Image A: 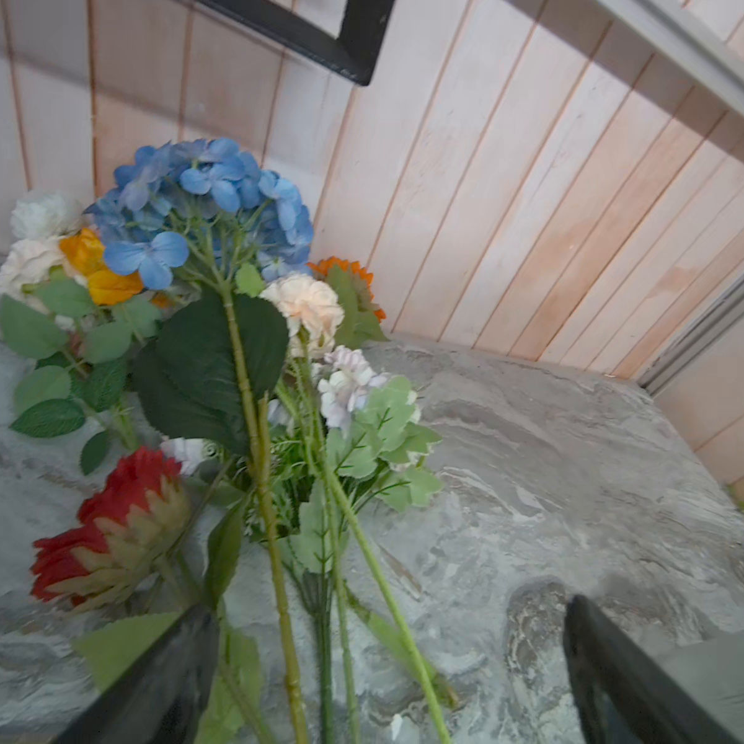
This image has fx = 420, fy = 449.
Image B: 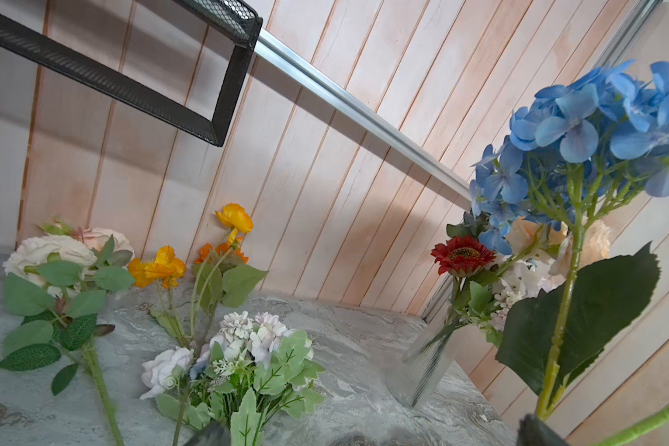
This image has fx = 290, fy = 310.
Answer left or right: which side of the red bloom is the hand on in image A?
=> right
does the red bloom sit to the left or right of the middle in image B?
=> right
